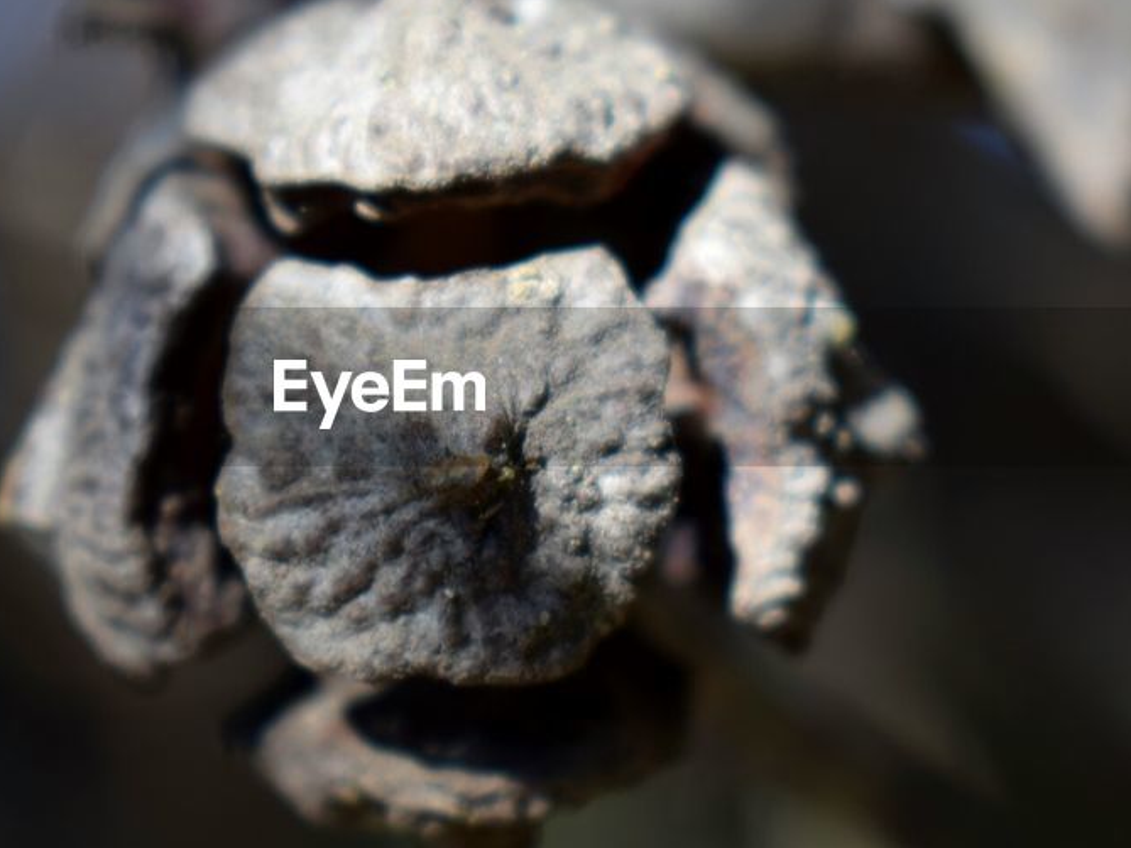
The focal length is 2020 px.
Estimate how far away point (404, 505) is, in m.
0.052
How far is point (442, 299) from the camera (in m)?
0.054
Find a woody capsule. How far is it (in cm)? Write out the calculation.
Pixel: (474, 492)
Endpoints: (305, 811), (590, 5)
Apparent span = √((590 − 305)² + (811 − 5)²) = 855 px
Real span ≈ 2.4 cm
Depth = focal length × real span ÷ apparent span = 2020 × 2.4 ÷ 855 = 5.7 cm
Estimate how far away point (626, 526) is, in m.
0.053
